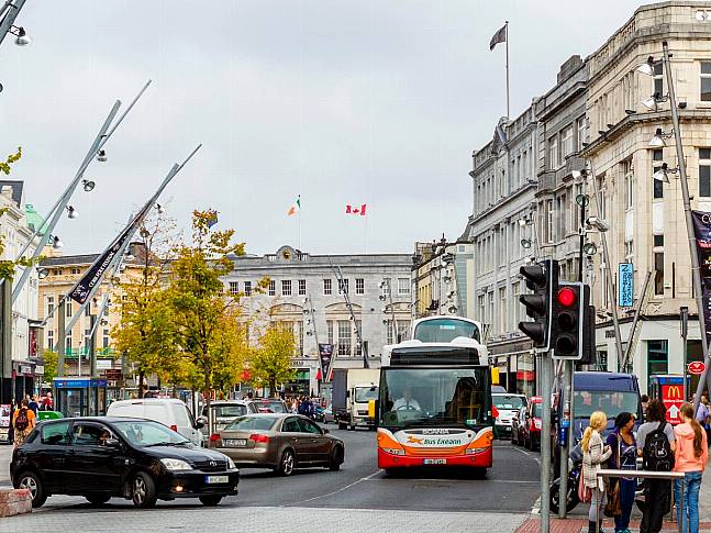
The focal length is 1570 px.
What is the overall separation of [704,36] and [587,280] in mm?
15769

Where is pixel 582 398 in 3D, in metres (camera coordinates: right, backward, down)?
(5.29, -36.37, 3.07)

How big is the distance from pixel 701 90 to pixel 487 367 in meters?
34.0

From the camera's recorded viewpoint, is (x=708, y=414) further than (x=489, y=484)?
Yes

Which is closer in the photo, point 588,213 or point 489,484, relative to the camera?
point 489,484

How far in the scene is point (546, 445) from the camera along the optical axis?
18432 mm

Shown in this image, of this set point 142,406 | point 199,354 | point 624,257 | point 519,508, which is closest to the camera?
point 519,508

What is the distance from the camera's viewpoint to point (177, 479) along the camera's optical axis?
2488 centimetres

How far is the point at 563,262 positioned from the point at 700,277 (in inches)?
1912

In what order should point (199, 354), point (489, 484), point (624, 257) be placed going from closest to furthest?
1. point (489, 484)
2. point (199, 354)
3. point (624, 257)

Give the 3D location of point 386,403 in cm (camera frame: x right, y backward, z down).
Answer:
(66, -3353, 294)

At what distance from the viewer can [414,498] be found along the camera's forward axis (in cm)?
2751

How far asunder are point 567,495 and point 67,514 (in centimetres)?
765

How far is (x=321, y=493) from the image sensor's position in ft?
94.1

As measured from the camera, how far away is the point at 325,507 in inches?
992

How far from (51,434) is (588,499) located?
8872mm

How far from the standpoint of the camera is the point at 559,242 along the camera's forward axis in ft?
258

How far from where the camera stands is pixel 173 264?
5787 cm

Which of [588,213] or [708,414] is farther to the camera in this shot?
[588,213]

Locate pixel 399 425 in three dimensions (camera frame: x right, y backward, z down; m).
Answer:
(0.93, -33.33, 3.39)

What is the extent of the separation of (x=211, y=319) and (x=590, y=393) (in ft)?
78.5

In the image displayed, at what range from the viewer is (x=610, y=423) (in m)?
34.4

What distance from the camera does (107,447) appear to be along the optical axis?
25266 mm
